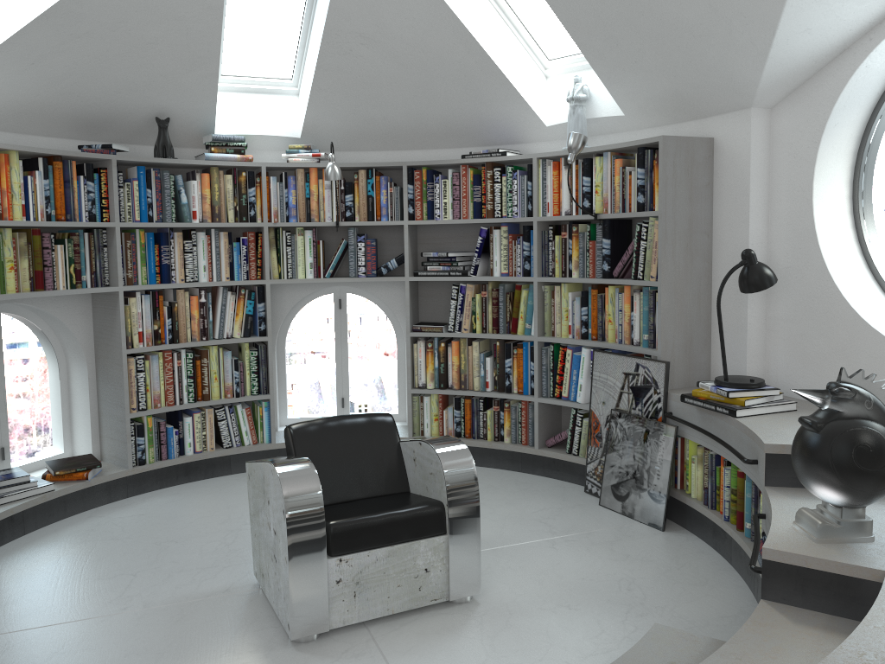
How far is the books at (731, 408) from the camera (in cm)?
372.3
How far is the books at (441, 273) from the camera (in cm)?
531.1
